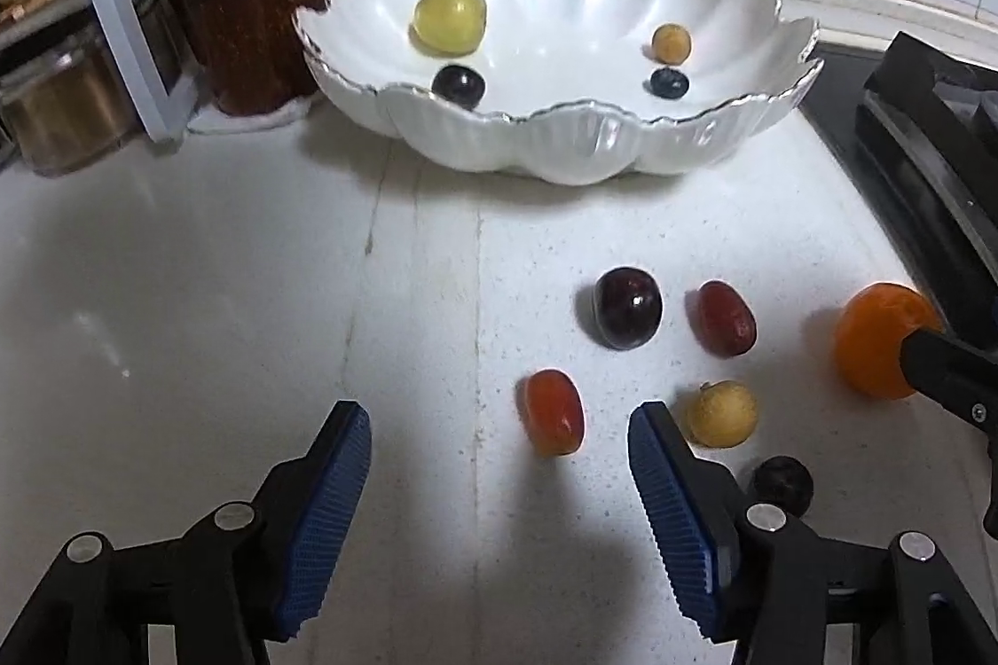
Which direction, right or left, gets the red cherry tomato at (x=554, y=410) over to the sauce jar?
Left.
To end up at the small tan fruit at (x=671, y=43), should the green grape at (x=450, y=18) be nudged left or right?
Right.
Is the width of the red cherry tomato at (x=554, y=410) small enough for fingers that open to 8 mm? (yes/no)
No.
The dark grape at (x=782, y=483) is the target. Does the sauce jar need to go farther from the camera or closer to it to reach it? Answer with one word.
Closer.
With respect to the picture, does the red cherry tomato at (x=554, y=410) head down or up to reach the sauce jar?
Up.
